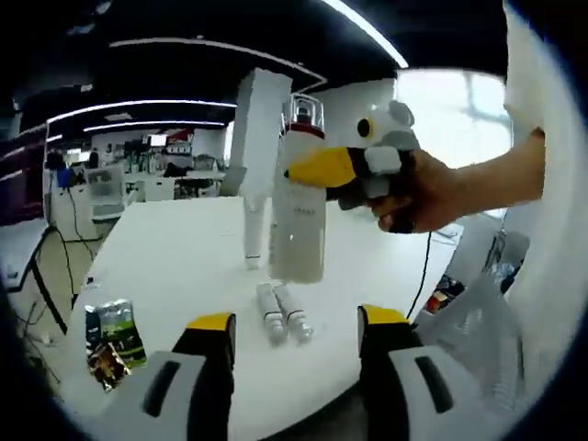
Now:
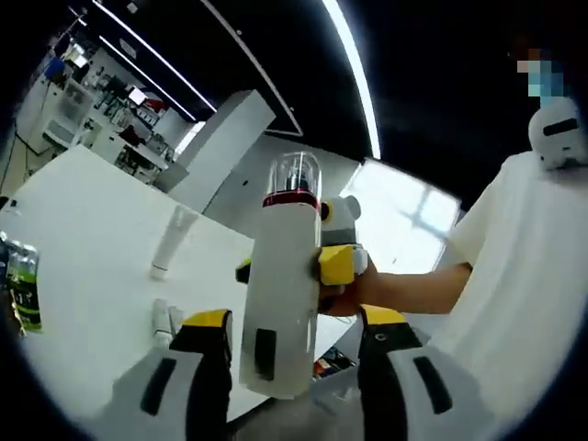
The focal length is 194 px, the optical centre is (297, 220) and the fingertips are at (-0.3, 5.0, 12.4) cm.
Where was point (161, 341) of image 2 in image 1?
[271, 322]
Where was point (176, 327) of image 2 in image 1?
[284, 303]
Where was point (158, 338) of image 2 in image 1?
[269, 320]
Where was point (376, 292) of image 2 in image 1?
[453, 192]
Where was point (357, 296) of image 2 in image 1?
[436, 204]
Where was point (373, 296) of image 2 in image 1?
[453, 198]
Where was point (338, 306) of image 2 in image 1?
[421, 222]
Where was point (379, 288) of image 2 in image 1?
[453, 186]
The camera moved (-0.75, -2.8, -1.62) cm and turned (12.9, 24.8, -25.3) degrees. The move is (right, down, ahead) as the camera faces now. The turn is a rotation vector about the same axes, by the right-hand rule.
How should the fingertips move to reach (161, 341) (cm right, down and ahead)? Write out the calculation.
Same point in image 1: (271, 322)
Lens distortion: too large to triangulate
Depth ≈ 19.1 cm
Right of the camera ≈ -20.1 cm
Down from the camera ≈ 17.8 cm
Offset = (right, down, depth) - fingertips = (-20.1, 17.8, 19.1) - (-0.3, 5.0, 12.4) = (-19.8, 12.8, 6.7) cm
Between the fingers? no
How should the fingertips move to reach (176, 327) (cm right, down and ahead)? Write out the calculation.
Same point in image 1: (284, 303)
Lens distortion: too large to triangulate
Depth ≈ 24.0 cm
Right of the camera ≈ -20.0 cm
Down from the camera ≈ 17.7 cm
Offset = (right, down, depth) - fingertips = (-20.0, 17.7, 24.0) - (-0.3, 5.0, 12.4) = (-19.7, 12.7, 11.6) cm
Between the fingers? no
